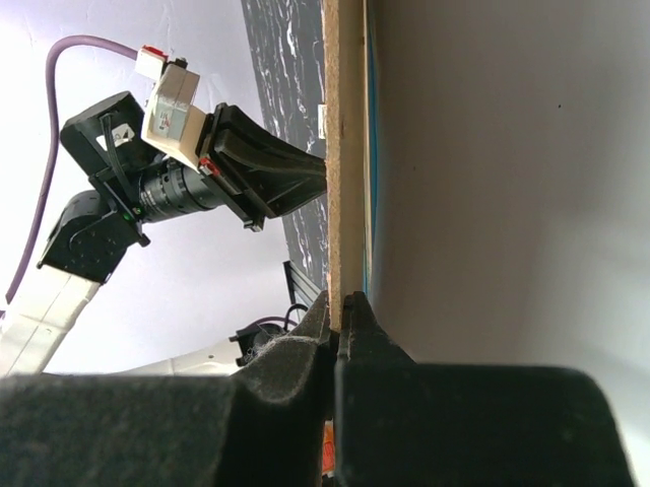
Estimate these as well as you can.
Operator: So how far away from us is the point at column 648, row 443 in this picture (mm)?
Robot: I'd estimate 183 millimetres.
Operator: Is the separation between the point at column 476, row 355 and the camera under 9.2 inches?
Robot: No
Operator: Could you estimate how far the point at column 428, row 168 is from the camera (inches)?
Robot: Looks like 12 inches.
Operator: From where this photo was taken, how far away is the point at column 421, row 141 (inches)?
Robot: 12 inches or so.
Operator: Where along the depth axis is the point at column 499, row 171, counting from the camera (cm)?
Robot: Approximately 24 centimetres.
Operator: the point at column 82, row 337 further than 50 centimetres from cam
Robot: Yes
